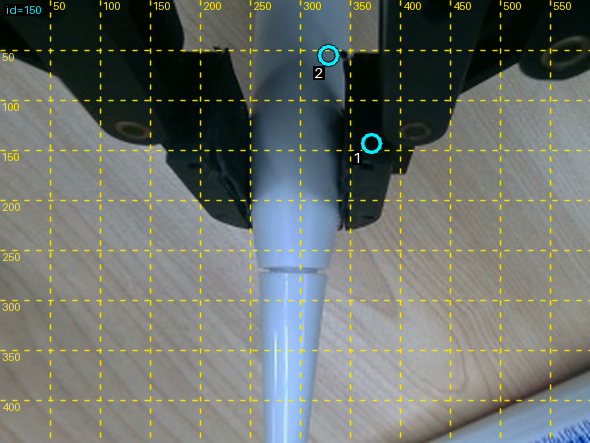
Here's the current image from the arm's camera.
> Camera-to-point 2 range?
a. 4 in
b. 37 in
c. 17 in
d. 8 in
a.
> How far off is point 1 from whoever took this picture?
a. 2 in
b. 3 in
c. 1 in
b.
